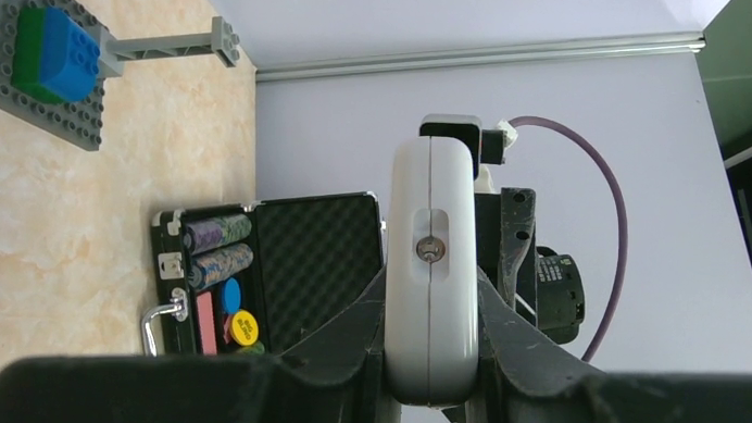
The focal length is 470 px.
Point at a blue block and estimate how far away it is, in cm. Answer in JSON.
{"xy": [70, 53], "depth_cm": 35.1}
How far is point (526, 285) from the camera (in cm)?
27.6
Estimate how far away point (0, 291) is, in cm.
32.9
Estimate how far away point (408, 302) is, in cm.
8.5
